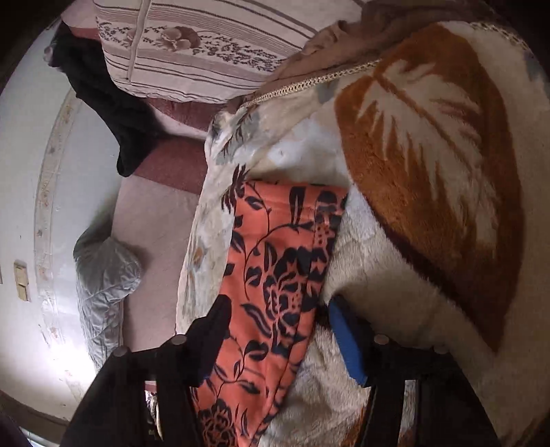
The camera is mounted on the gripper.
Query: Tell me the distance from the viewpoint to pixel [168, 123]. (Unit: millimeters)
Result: 372 mm
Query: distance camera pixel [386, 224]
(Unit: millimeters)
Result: 91 mm
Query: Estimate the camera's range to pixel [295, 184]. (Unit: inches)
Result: 5.5 in
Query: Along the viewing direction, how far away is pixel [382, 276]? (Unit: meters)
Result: 0.089 m
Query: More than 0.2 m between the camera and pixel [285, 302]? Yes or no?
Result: No
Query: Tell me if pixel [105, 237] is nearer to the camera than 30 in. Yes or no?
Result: Yes
